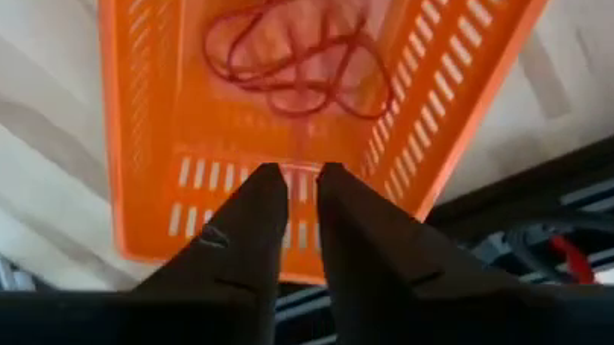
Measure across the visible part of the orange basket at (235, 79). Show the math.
Real span: about 11.1 cm
Edges: (102, 61), (481, 113)
Apparent span = sqrt((481 - 102)^2 + (113 - 61)^2) = 383 px
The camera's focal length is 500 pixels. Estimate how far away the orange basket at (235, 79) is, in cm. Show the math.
Depth = focal length * real span / apparent span = 500 * 11.1 / 383 = 14.5 cm
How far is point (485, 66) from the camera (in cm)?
14.1
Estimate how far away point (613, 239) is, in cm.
23.8
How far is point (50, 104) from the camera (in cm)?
23.2
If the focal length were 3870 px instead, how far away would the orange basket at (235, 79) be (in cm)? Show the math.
Depth = focal length * real span / apparent span = 3870 * 11.1 / 383 = 112.2 cm
